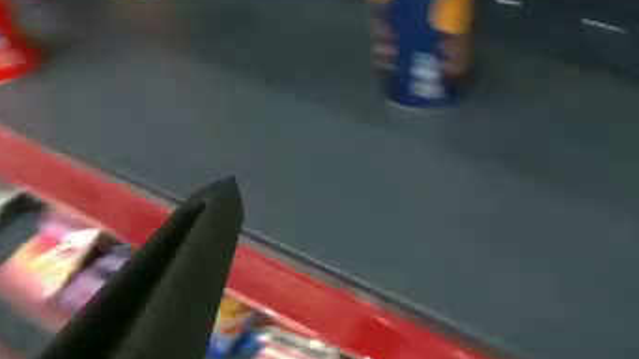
Depth-wise, the surface at 383,139 exceeds the surface at 103,315 by 37 cm.
For the surface at 98,12 versus the surface at 411,219, closer to the camera is the surface at 411,219.
The surface at 481,180 is more remote from the camera than the surface at 120,290 by 32 cm.
The 3D distance between the surface at 120,290 and the surface at 411,219 comes to 32 cm.
Along the camera's viewing axis, the surface at 367,199 is 42 cm out.
From the surface at 98,12 to the surface at 383,139 it is 35 cm.
